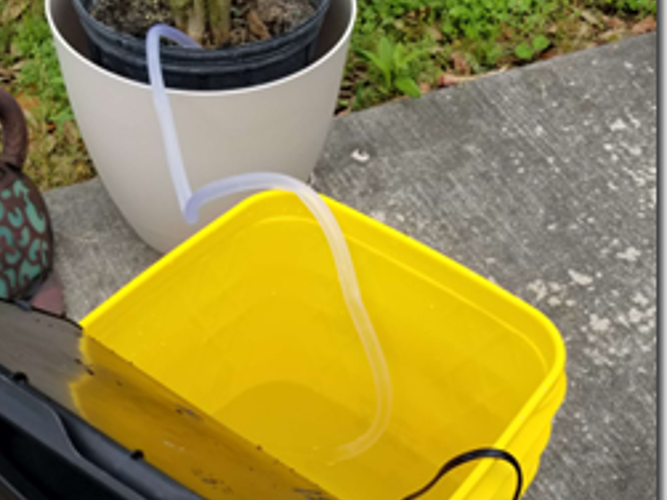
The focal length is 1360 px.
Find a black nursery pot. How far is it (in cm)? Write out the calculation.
Position in the image: (200, 62)
Edges: (73, 1), (325, 14)
Span in the image = √((325 − 73)² + (14 − 1)²) = 252 px
True span ≈ 22.6 cm
Distance = focal length × true span ÷ span in the image = 1360 × 22.6 ÷ 252 = 122.0 cm
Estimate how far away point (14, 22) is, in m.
1.590
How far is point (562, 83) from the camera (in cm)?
150.3
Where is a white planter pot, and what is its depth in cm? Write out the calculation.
Position in the image: (197, 121)
Edges: (81, 134), (333, 105)
Span in the image = √((333 − 81)² + (134 − 105)²) = 254 px
True span ≈ 22.3 cm
Distance = focal length × true span ÷ span in the image = 1360 × 22.3 ÷ 254 = 119.4 cm
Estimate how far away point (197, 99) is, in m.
1.140
